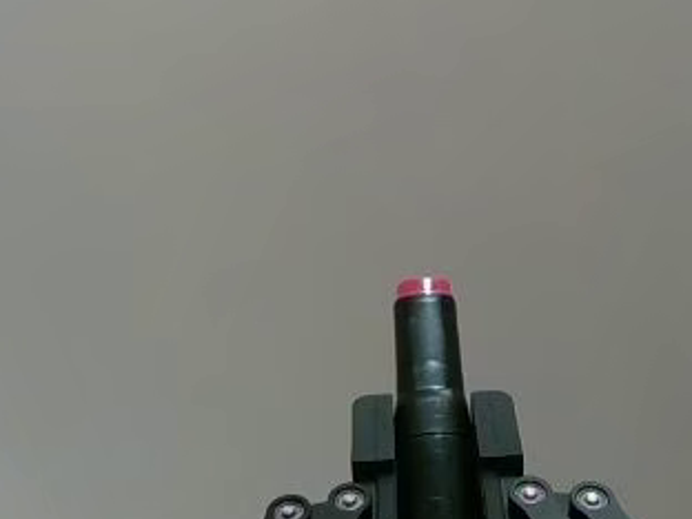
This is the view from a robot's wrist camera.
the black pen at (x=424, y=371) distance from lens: 6.2 inches.
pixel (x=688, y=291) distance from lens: 11.1 inches.
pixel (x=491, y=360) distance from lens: 12.8 inches.
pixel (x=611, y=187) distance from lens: 11.5 inches.
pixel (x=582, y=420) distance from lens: 12.2 inches.
